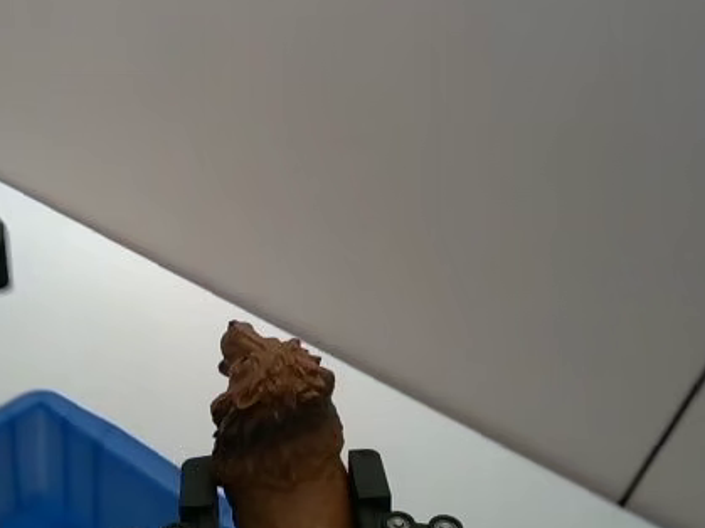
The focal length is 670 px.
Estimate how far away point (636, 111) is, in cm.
36.8
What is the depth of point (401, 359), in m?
0.518
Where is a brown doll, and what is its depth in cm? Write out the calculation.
Position in the image: (278, 469)
Endpoints: (217, 477), (341, 463)
Apparent size = sqrt((341 - 217)**2 + (477 - 463)**2) = 125 px
Actual size ~ 3.0 cm
Depth = focal length * actual size / apparent size = 670 * 3.0 / 125 = 16.1 cm
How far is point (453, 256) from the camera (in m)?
0.463
